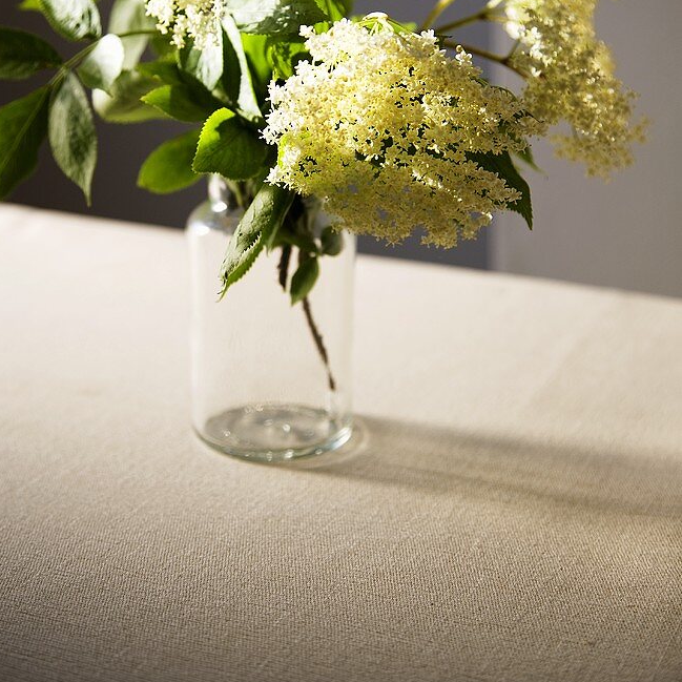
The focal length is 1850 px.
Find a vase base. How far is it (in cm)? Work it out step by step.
Pixel: (275, 432)
Opposite edges: (198, 433), (351, 432)
Span in the image = √((351 − 198)² + (433 − 432)²) = 153 px
Actual span ≈ 8.1 cm
Distance = focal length × actual span / span in the image = 1850 × 8.1 / 153 = 97.9 cm
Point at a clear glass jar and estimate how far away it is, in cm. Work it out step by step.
Pixel: (268, 346)
Opposite edges: (220, 180), (295, 457)
Span in the image = √((295 − 220)² + (457 − 180)²) = 287 px
Actual span ≈ 15.1 cm
Distance = focal length × actual span / span in the image = 1850 × 15.1 / 287 = 97.3 cm
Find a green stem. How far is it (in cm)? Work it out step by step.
Pixel: (317, 342)
Opposite edges: (303, 298), (334, 389)
Span in the image = √((334 − 303)² + (389 − 298)²) = 96 px
Actual span ≈ 5.0 cm
Distance = focal length × actual span / span in the image = 1850 × 5.0 / 96 = 96.4 cm
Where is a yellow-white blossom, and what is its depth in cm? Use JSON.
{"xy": [554, 5], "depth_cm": 89.8}
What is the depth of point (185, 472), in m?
0.93
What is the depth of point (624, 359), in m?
1.08
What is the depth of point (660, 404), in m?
1.02
